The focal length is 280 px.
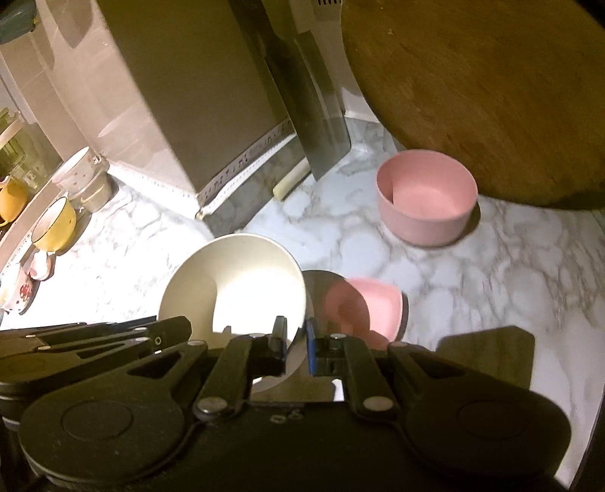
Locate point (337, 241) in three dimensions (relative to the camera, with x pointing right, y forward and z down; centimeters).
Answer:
(4.5, 32.0, -1.9)

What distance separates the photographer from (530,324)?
0.208 meters

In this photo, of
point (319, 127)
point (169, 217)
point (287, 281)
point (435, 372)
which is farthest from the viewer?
point (169, 217)

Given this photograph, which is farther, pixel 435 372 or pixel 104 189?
pixel 104 189

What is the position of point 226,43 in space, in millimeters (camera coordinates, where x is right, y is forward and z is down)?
(-77, 235, -234)

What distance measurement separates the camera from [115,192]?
53.4cm

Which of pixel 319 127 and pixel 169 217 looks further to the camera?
pixel 169 217

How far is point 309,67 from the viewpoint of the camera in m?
0.305

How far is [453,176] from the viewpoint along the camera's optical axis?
11.17 inches

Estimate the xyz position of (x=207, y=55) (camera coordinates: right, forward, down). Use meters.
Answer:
(-0.093, 0.228, -0.210)

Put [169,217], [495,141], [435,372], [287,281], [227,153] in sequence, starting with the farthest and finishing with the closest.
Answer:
[169,217]
[227,153]
[495,141]
[287,281]
[435,372]

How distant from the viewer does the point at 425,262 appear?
27.9 centimetres

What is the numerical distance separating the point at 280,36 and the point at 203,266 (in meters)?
0.272

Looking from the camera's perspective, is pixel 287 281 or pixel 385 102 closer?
pixel 287 281

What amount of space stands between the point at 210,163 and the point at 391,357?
29.1cm

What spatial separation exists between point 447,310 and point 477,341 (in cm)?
4.4

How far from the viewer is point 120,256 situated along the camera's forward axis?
1.307ft

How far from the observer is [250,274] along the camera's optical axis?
20.6 cm

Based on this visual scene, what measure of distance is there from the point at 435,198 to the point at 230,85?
0.277 m

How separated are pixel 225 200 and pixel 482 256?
0.302 metres

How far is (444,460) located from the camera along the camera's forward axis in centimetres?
3.6

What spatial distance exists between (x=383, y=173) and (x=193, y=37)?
25.4 centimetres

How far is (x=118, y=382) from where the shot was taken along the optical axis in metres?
0.057
